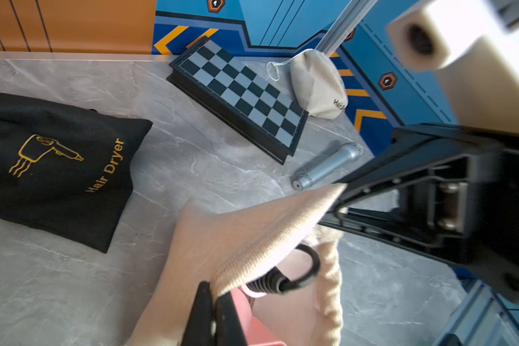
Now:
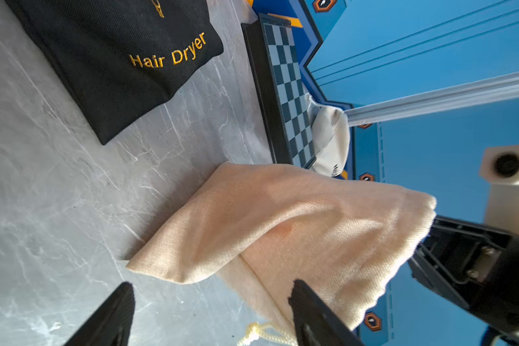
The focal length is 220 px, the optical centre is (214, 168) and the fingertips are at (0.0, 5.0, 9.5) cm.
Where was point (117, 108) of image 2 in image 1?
[99, 225]
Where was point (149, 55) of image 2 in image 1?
[94, 182]
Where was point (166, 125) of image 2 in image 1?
[144, 204]
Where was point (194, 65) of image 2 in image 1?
[127, 160]
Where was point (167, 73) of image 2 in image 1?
[113, 180]
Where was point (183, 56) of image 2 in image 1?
[113, 164]
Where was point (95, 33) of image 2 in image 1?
[57, 198]
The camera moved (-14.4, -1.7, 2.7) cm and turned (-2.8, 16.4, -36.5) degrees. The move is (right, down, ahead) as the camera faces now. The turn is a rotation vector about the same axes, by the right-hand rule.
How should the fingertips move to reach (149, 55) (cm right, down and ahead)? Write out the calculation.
Same point in image 1: (94, 182)
Lens distortion: small
Without the rotation = (94, 182) rotated by (2.8, -16.4, 36.5) degrees = (22, 59)
Disparity in x = 22 - 149 = -127 px
Pixels from centre = 22 - 214 = -192 px
Depth = (focal length * move right - pixels from centre * move ahead) / disparity = (220 * (-14.4) - (-192) * 2.7) / (-127) = (-3168 - (-518.4)) / (-127) = -2649.6 / (-127) = 20.9 cm
Right of the camera ~ -6.1 cm
Down from the camera ~ -10.1 cm
Offset = (right, down, depth) - fingertips = (-6.1, -10.1, 20.9) - (0.0, 5.0, 9.5) = (-6.1, -15.1, 11.4) cm
If I closed now, would that point be between the fingertips? no
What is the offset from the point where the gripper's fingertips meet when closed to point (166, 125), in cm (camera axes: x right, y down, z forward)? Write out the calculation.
Same point in image 1: (144, 204)
Lens distortion: small
Without the rotation = (144, 204) rotated by (2.8, -16.4, 36.5) degrees = (64, 121)
Disparity in x = 64 - 166 = -102 px
Pixels from centre = 64 - 214 = -150 px
Depth = (focal length * move right - pixels from centre * move ahead) / disparity = (220 * (-14.4) - (-150) * 2.7) / (-102) = (-3168 - (-405)) / (-102) = -2763 / (-102) = 27.1 cm
Right of the camera ~ -5.9 cm
Down from the camera ~ -5.0 cm
Offset = (right, down, depth) - fingertips = (-5.9, -5.0, 27.1) - (0.0, 5.0, 9.5) = (-5.9, -10.0, 17.6) cm
If I closed now, would that point be between the fingertips? no
